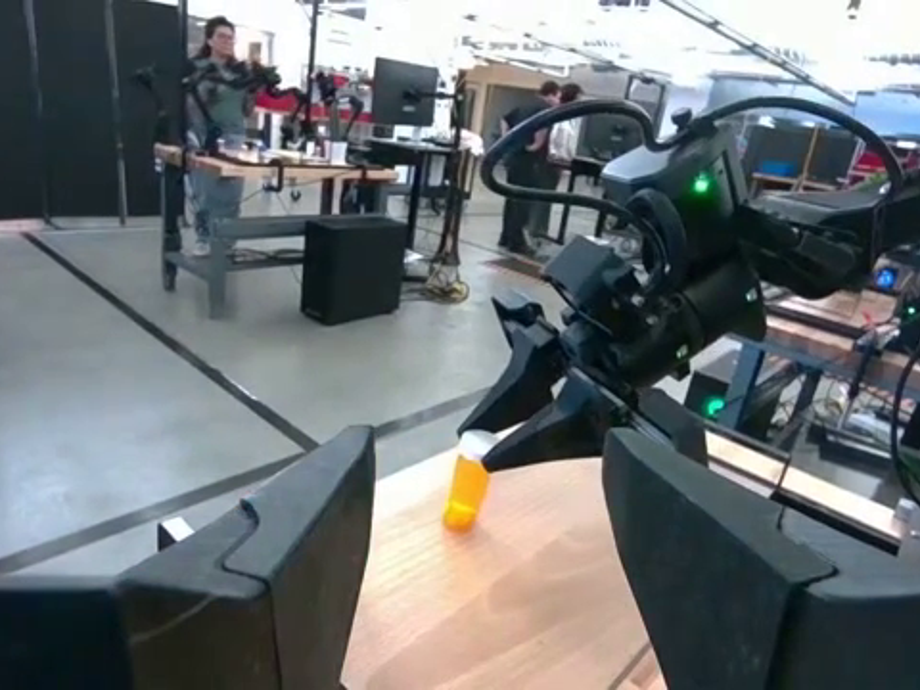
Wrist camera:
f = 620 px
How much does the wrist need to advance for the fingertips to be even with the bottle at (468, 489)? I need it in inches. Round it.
9 inches.
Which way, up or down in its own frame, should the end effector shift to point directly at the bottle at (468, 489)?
Down.
